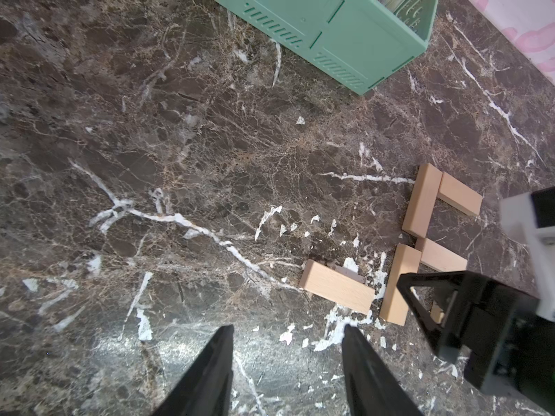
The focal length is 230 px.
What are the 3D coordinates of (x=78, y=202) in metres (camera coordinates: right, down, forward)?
(-0.155, -0.004, 0.191)

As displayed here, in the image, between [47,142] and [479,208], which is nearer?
[47,142]

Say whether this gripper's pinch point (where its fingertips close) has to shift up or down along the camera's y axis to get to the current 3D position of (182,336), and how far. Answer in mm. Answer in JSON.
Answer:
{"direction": "down", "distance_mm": 57}

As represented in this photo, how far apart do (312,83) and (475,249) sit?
0.342 metres

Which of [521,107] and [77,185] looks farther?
[521,107]

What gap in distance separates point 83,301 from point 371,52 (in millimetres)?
319

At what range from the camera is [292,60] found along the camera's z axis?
0.821 feet

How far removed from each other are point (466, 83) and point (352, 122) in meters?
0.227

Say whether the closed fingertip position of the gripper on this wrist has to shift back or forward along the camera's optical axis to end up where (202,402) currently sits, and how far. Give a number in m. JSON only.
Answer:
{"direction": "back", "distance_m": 0.030}

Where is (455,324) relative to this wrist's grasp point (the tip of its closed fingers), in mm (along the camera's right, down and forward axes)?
(126, 30, 69)

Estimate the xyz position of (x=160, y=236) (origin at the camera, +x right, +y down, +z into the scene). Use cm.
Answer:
(-10.1, 2.4, 20.9)

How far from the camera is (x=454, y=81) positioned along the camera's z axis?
13.17 inches

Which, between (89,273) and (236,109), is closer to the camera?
(89,273)

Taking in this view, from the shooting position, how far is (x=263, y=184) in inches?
9.40

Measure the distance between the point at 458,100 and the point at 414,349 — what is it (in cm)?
34.4

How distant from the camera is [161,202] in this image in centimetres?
20.9

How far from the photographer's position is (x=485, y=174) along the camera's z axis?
35.6 cm

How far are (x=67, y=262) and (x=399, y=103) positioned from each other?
1.243 ft

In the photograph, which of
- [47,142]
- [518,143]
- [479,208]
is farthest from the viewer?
[518,143]

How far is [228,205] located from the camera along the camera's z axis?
0.228m

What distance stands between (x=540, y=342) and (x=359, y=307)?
143 millimetres

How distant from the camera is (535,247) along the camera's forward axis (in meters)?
0.159

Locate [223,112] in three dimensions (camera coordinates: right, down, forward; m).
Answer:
(-0.051, -0.086, 0.227)

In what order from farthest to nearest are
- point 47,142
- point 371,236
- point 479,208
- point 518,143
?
point 518,143, point 479,208, point 371,236, point 47,142

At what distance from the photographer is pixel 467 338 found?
0.515ft

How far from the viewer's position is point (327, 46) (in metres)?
0.228

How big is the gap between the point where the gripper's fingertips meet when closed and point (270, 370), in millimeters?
179
